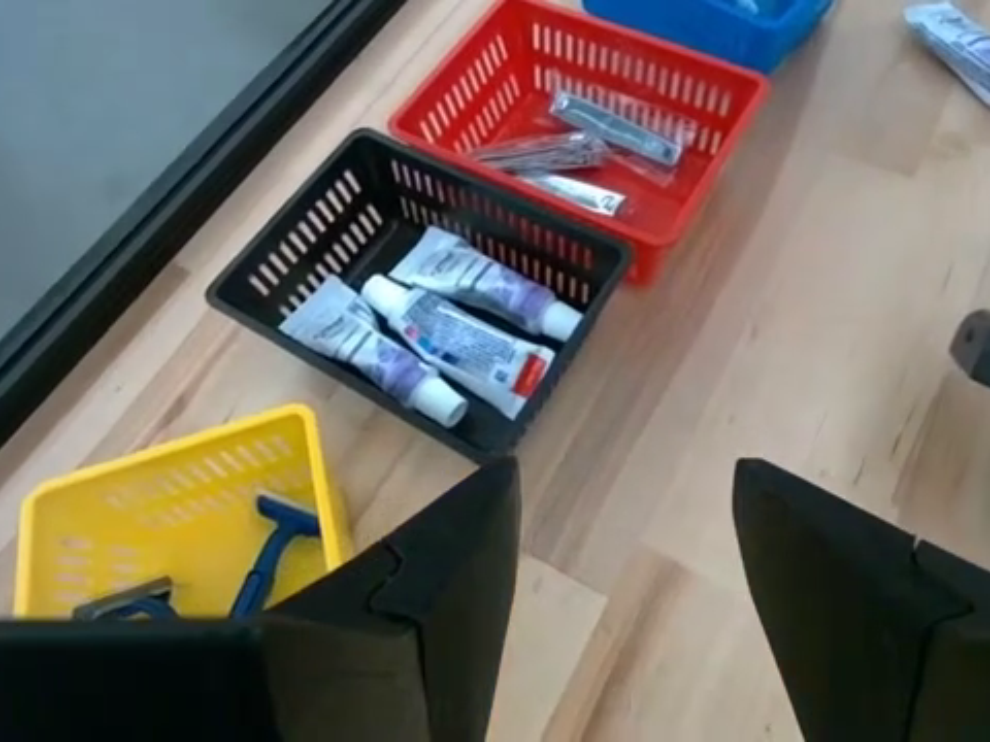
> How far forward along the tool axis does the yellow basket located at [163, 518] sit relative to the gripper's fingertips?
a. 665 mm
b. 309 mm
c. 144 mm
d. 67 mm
c
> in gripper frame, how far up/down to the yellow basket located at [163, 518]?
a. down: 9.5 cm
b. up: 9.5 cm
a
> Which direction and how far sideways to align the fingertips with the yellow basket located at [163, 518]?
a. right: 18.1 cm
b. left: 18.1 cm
b
